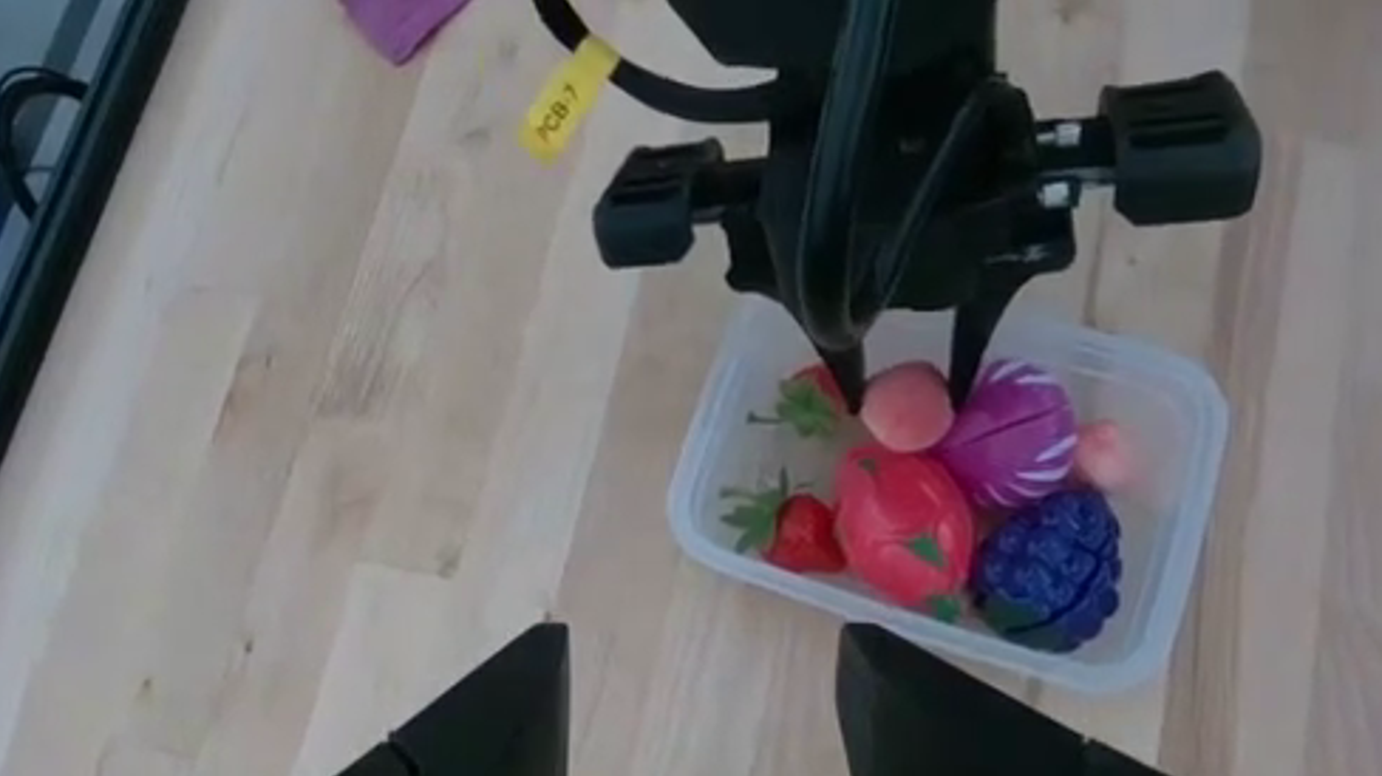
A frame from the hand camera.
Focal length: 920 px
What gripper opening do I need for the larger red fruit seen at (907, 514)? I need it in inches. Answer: About 1.9 in across.
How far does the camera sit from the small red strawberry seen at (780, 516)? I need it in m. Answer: Maybe 0.351 m.
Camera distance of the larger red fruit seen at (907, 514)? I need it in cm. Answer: Somewhere near 31.5 cm.
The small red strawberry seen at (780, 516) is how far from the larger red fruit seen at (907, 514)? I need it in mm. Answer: They're about 52 mm apart.
